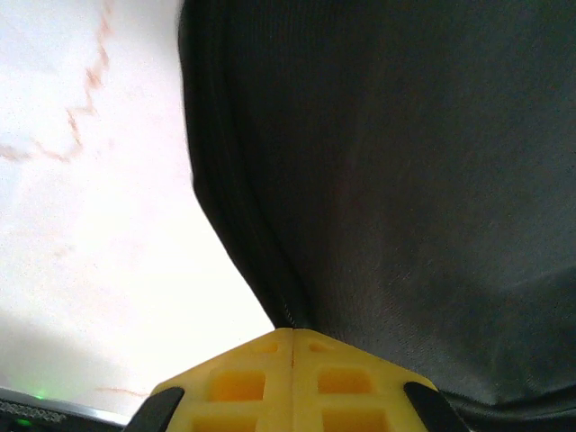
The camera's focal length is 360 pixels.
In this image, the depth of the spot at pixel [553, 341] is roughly 22.9 cm.
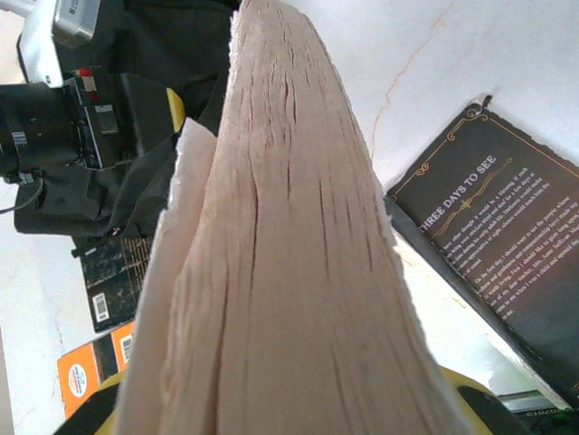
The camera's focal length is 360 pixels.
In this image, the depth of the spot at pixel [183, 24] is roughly 40.1 cm.
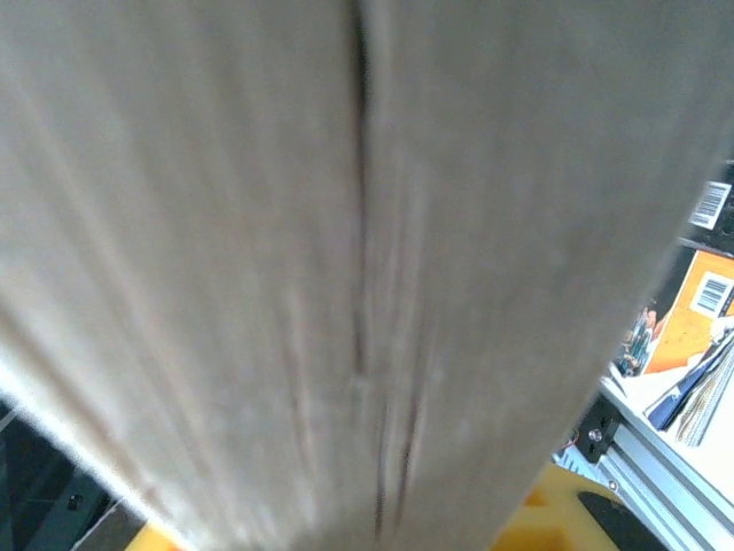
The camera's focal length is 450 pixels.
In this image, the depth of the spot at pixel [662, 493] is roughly 40.6 cm.
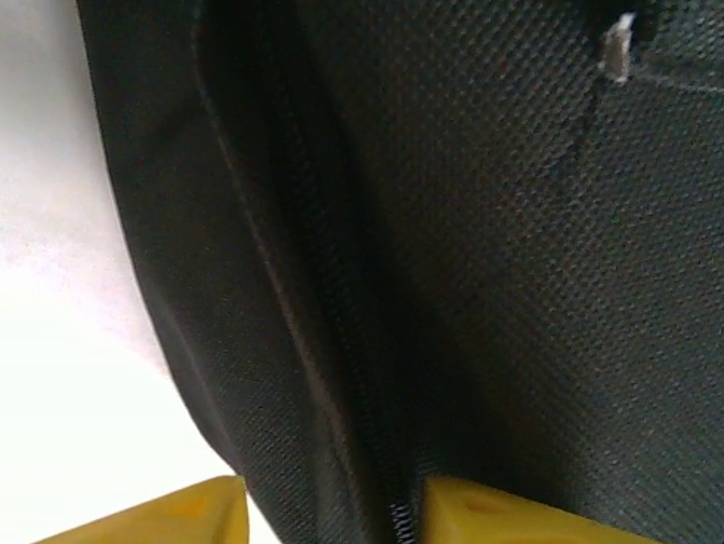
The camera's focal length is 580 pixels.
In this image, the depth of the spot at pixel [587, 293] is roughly 7.7 cm.
